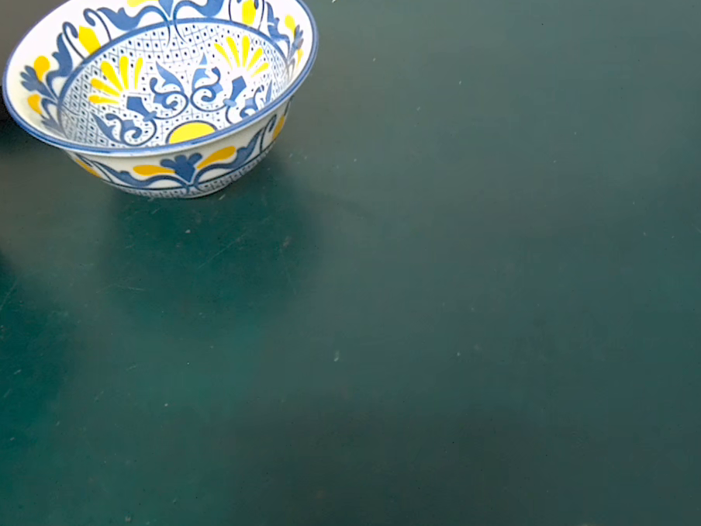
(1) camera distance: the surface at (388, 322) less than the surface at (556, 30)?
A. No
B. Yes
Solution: B
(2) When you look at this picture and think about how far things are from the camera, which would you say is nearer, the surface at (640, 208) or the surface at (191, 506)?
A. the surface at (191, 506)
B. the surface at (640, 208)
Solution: A
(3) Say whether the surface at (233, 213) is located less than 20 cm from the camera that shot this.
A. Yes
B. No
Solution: B
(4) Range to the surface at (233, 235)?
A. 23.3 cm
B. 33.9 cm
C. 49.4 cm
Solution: A
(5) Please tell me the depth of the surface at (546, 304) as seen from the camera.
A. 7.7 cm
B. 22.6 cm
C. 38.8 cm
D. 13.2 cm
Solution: B
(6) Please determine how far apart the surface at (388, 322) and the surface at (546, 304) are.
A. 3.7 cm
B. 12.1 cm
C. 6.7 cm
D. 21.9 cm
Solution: C
